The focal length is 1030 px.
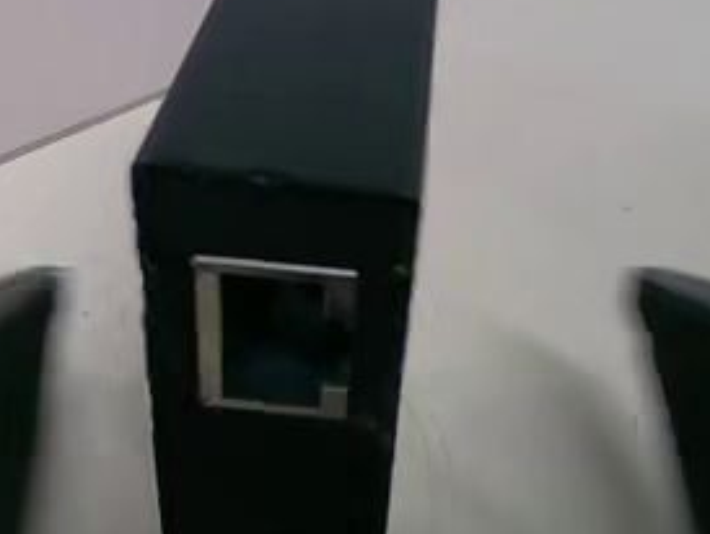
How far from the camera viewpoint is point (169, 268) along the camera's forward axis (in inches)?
2.86

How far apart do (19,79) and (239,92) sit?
12.4 cm

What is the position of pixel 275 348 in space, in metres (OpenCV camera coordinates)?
(-0.006, 0.006, 0.076)

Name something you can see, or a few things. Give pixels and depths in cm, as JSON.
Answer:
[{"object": "small black box", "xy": [294, 289], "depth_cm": 7.4}]

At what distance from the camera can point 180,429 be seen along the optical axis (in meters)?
0.079

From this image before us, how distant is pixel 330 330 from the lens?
0.074 meters

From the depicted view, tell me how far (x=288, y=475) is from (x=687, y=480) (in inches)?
1.68

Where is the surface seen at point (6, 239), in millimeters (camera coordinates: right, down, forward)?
(-51, -4, 146)

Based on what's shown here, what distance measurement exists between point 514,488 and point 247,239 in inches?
2.10

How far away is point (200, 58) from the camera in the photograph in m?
0.082

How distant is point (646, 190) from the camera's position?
6.14 inches

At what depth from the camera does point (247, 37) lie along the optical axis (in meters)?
0.085

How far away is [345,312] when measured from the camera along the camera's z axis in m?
0.073

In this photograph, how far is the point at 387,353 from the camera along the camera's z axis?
2.92 inches

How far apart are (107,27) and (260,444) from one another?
5.75 inches
